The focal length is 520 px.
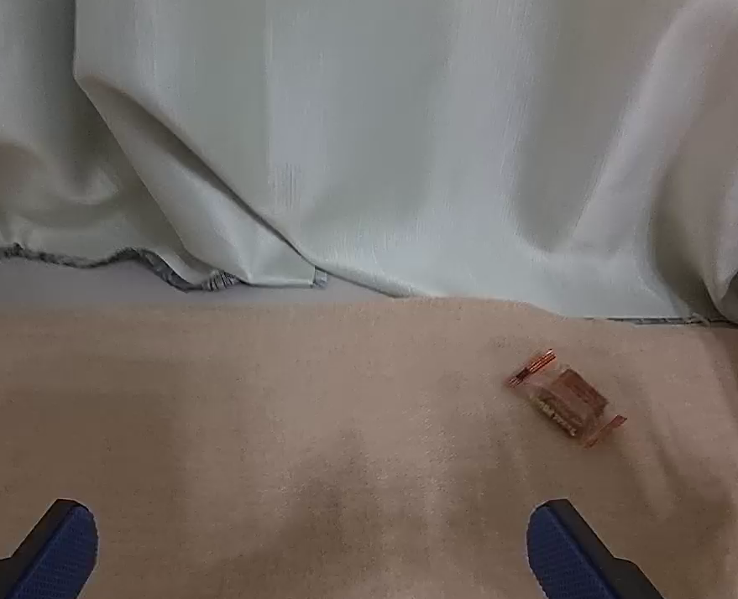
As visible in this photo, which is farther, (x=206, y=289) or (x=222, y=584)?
(x=206, y=289)

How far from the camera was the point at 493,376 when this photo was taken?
0.279 metres

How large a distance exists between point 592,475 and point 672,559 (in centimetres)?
6.4

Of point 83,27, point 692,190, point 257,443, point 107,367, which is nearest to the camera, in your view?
point 83,27

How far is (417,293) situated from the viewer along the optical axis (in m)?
0.332

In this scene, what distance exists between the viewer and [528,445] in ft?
0.809

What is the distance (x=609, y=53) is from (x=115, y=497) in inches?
13.43

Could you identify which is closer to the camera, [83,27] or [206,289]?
[83,27]

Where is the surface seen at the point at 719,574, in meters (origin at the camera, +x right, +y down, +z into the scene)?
(0.188, 0.133, 0.194)

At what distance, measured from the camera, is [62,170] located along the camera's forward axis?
257 mm

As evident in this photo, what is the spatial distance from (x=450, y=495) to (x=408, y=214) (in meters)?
0.179

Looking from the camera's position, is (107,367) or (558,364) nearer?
(107,367)

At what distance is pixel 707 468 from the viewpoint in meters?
0.247

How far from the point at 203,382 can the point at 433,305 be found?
0.143 meters

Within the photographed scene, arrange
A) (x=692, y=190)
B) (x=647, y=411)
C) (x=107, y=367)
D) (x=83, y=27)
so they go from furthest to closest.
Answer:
(x=692, y=190) → (x=647, y=411) → (x=107, y=367) → (x=83, y=27)

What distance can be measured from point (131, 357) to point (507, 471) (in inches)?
8.00

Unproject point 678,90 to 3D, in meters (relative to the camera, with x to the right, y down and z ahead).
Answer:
(0.185, -0.127, 0.248)

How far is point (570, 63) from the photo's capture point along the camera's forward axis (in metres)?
0.263

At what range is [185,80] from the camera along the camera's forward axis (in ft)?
0.684

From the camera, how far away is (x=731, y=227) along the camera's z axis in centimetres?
30.8

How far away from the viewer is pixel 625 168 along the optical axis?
30.7cm

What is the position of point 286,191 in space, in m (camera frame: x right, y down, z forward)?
(-0.046, -0.063, 0.291)
